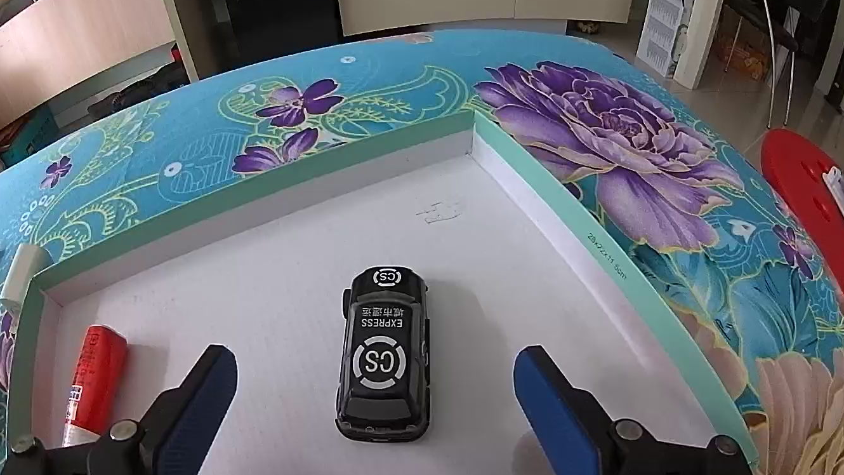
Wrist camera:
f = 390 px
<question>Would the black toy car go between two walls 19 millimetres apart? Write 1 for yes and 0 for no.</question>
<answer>0</answer>
